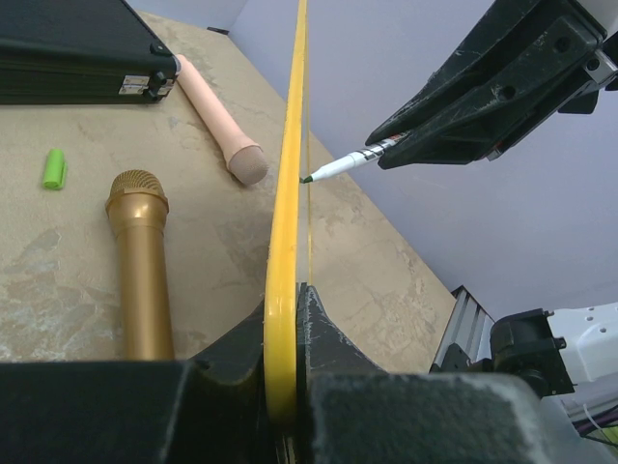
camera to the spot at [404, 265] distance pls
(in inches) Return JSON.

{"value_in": 25.1}

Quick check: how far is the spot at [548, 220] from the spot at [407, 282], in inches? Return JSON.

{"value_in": 10.5}

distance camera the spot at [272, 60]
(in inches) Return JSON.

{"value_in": 31.1}

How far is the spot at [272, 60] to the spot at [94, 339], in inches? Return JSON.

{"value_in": 27.4}

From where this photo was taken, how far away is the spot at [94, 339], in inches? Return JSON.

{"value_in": 10.1}

